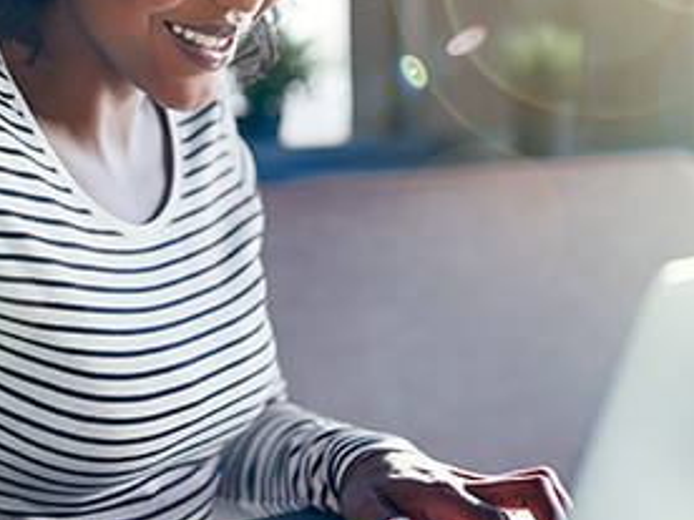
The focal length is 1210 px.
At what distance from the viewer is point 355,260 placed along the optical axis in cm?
183

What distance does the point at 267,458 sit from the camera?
1.16 m

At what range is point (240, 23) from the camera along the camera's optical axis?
3.63 ft

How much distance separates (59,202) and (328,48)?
5.31 ft

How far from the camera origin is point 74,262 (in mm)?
999

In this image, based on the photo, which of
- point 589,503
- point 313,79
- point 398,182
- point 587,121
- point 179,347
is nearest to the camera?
point 589,503

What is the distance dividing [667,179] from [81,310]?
5.12 feet

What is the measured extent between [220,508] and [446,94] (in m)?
1.62

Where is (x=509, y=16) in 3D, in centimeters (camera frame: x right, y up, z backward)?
(38, 57, -286)

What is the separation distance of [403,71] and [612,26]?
565mm

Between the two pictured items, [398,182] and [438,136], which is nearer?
[398,182]

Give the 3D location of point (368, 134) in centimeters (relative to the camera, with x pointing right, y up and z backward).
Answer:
(5, 29, -279)

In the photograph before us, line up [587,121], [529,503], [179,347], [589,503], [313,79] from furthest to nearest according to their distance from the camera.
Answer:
[587,121] > [313,79] > [179,347] > [529,503] > [589,503]

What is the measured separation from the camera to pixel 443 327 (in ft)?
6.38

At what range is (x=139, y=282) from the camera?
1.07 metres

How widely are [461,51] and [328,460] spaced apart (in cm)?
191

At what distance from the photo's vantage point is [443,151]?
276cm

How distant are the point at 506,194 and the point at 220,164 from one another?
2.88ft

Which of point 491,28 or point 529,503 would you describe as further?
point 491,28

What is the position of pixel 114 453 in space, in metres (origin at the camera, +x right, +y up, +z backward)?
(-0.20, -0.17, -1.04)

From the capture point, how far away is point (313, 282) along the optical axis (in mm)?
1772

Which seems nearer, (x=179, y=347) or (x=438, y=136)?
(x=179, y=347)

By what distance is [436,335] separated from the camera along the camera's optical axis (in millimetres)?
1929
